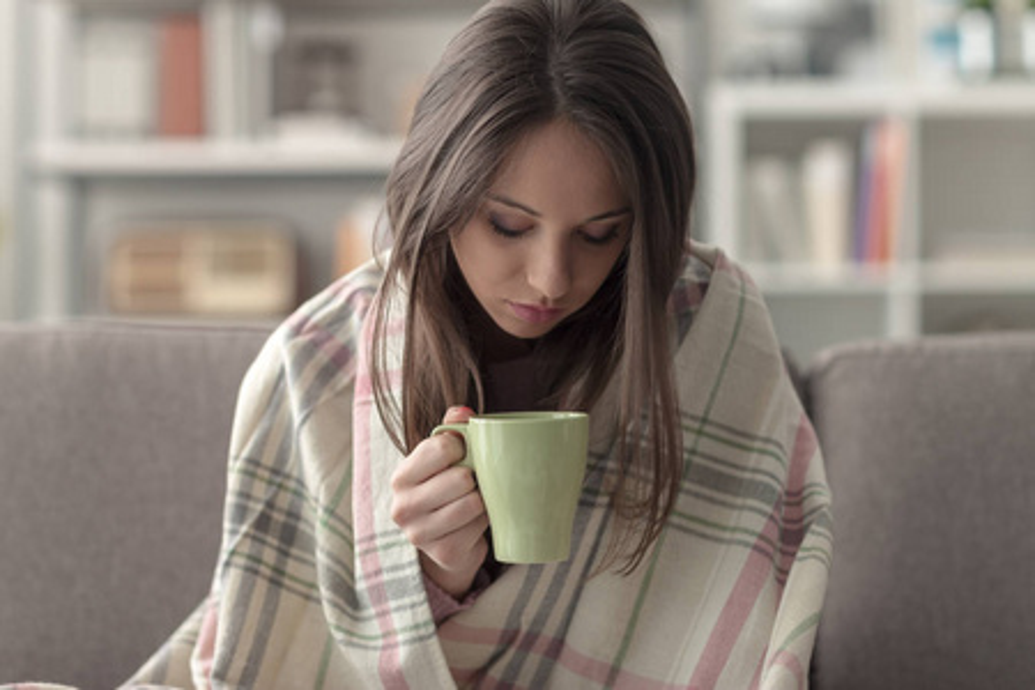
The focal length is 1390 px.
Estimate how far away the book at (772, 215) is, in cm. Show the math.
Edge pixels: (772, 155), (778, 261)
Physical size: about 24.4 cm
Size in pixels = sqrt((778 - 772)^2 + (261 - 155)^2) = 106 px
Distance = focal length * physical size / size in pixels = 1390 * 24.4 / 106 = 320.0 cm
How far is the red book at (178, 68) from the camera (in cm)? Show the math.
Edge pixels: (181, 16), (181, 136)
Physical size: about 28.5 cm
Size in pixels = 136 - 16 = 120 px
Distance = focal length * physical size / size in pixels = 1390 * 28.5 / 120 = 330.1 cm
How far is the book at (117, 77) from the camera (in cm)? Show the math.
Edge pixels: (117, 19), (117, 136)
Physical size: about 28.1 cm
Size in pixels = 136 - 19 = 117 px
Distance = focal length * physical size / size in pixels = 1390 * 28.1 / 117 = 333.8 cm
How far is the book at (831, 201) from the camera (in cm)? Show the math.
Edge pixels: (828, 137), (828, 265)
Physical size: about 29.0 cm
Size in pixels = 265 - 137 = 128 px
Distance = focal length * physical size / size in pixels = 1390 * 29.0 / 128 = 314.9 cm
